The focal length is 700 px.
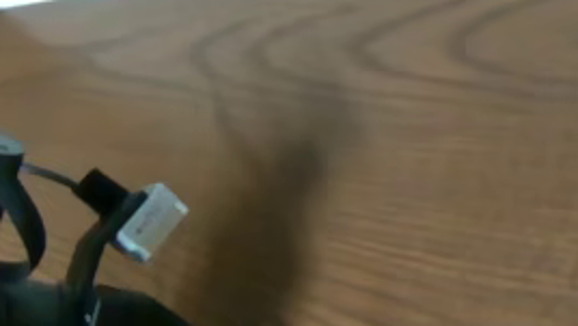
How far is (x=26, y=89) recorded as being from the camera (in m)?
0.876

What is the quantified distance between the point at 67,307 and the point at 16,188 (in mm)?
65

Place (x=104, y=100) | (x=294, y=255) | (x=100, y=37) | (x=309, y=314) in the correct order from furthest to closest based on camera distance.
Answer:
(x=100, y=37) > (x=104, y=100) > (x=294, y=255) > (x=309, y=314)

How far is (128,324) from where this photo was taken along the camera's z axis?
383 mm

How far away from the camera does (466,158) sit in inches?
16.75

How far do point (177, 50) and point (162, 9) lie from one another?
0.085 m

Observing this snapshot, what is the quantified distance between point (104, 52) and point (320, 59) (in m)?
0.326

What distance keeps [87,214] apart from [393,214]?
331mm

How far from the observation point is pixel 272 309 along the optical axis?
465mm

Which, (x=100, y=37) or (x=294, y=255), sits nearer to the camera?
(x=294, y=255)

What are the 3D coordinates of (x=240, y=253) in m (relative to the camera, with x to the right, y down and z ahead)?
(-0.032, 0.065, 0.511)

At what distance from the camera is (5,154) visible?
35.7 cm

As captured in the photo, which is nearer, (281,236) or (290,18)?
(281,236)

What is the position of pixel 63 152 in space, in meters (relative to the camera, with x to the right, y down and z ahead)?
(-0.223, -0.010, 0.746)

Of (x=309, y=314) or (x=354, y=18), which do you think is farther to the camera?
(x=354, y=18)

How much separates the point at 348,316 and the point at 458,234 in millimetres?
84

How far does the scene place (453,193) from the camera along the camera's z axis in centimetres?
41.9

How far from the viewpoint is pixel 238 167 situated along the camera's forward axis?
561 millimetres

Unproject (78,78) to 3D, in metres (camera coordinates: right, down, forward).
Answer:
(-0.224, -0.091, 0.806)

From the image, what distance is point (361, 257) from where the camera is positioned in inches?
17.34

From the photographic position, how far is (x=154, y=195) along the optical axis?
0.422 meters

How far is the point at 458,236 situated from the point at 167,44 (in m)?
0.423

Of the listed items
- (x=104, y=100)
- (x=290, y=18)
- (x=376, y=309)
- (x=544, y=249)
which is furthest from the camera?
(x=104, y=100)
